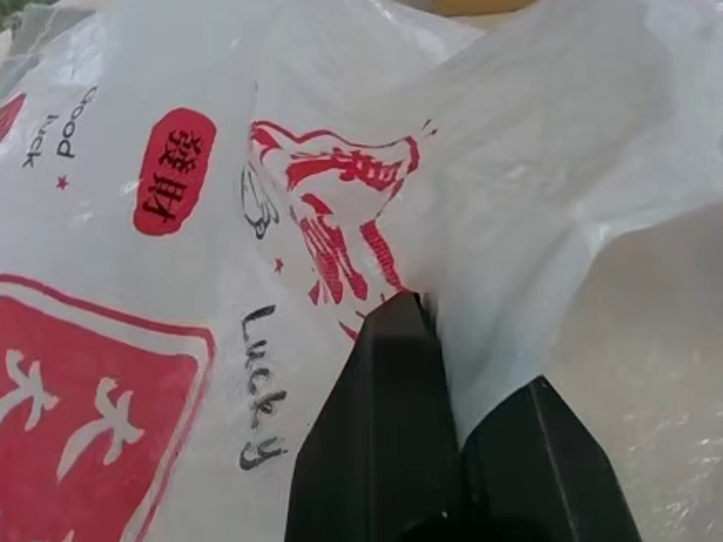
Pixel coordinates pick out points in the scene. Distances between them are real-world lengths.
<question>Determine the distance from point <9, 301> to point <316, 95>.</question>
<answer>0.086 m</answer>
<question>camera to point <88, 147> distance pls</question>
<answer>0.160 m</answer>
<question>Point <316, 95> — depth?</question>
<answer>0.143 m</answer>
